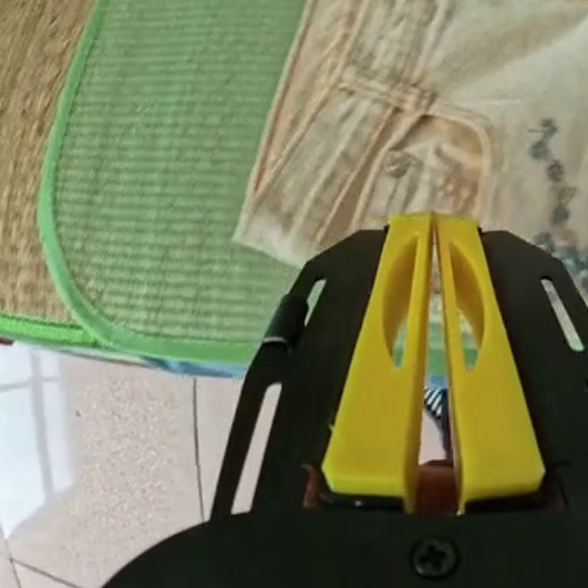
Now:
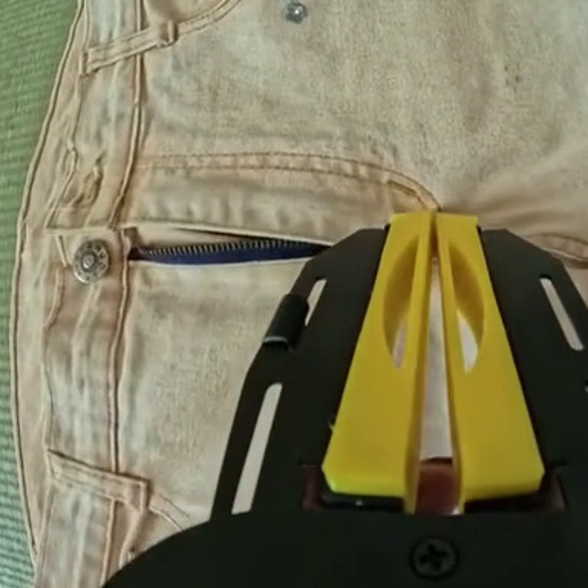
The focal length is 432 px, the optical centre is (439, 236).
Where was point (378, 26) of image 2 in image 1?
out of view
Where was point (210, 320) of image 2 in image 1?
[492, 1]
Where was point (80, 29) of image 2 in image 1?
out of view
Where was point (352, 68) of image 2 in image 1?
out of view
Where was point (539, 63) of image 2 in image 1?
out of view
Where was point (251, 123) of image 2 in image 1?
out of view
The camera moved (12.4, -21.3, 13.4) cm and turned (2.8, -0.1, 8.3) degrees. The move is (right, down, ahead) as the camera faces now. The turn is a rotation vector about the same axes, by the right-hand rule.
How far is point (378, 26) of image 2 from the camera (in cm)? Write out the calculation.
In image 1: out of view, so can't triangulate
Depth ~ 22.4 cm
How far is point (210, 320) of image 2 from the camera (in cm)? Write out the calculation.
In image 1: (492, 1)
Lens distortion: too large to triangulate
Depth ~ 18.6 cm
